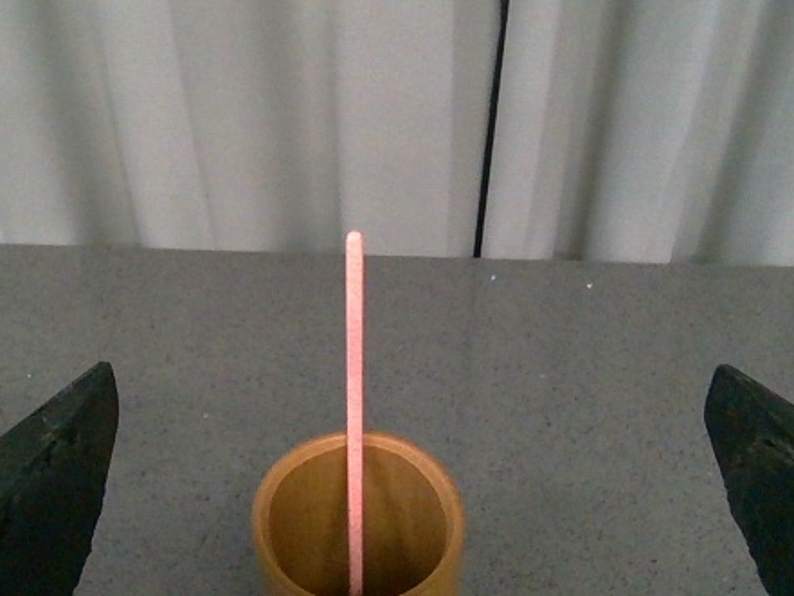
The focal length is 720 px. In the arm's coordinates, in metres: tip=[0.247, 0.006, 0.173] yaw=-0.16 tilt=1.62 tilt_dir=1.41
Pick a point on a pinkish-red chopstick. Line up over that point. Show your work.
Pinkish-red chopstick: pixel (357, 236)
Where the gripper would land: below the picture
Offset right in the picture ≈ -0.003 m
Offset up in the picture ≈ 0.181 m
Picture right, in the arm's axes = (cos(yaw), sin(yaw)) = (cos(-0.16), sin(-0.16)) = (0.987, -0.159)
Picture up, in the arm's axes = (-sin(yaw), cos(yaw)) = (0.159, 0.987)
Move = offset right × picture right + offset up × picture up = -0.003 × (0.987, -0.159) + 0.181 × (0.159, 0.987) = (0.026, 0.179) m
Goal = tip + move = (0.247, 0.006) + (0.026, 0.179) = (0.273, 0.185) m
Length of the move = √(0.026² + 0.179²) = 0.181 m
Already lined up (within 0.02 m)? 0.181 ≥ 0.02, so no
